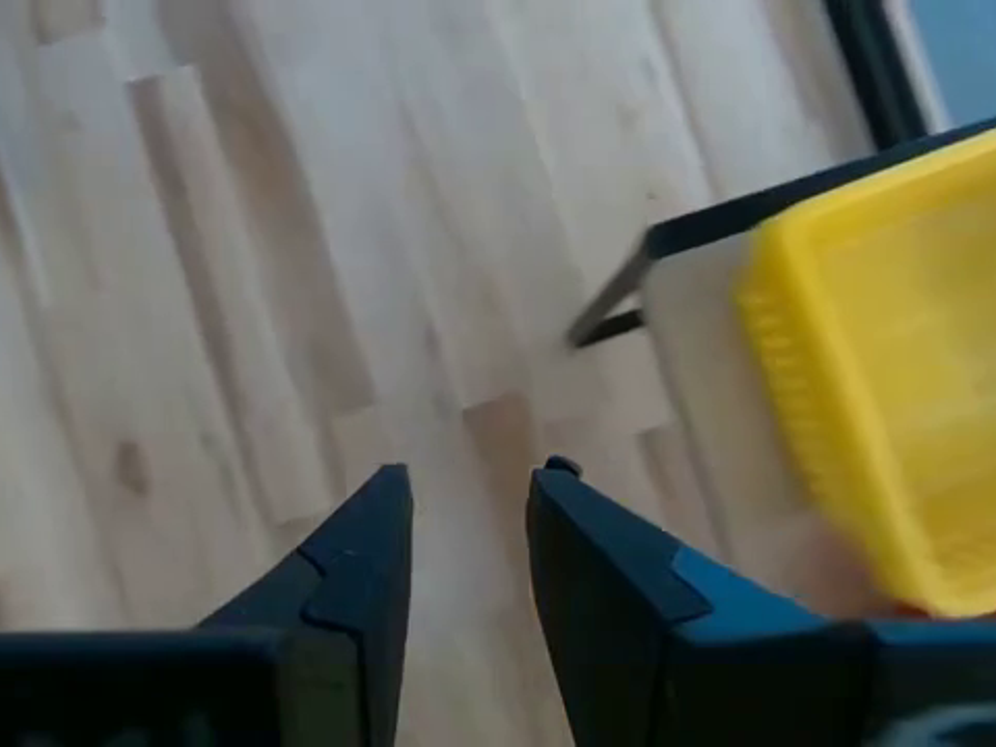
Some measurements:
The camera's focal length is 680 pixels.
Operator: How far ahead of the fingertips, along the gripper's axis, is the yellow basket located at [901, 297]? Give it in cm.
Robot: approx. 14.0 cm
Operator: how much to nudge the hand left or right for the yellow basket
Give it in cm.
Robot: 16.7 cm right
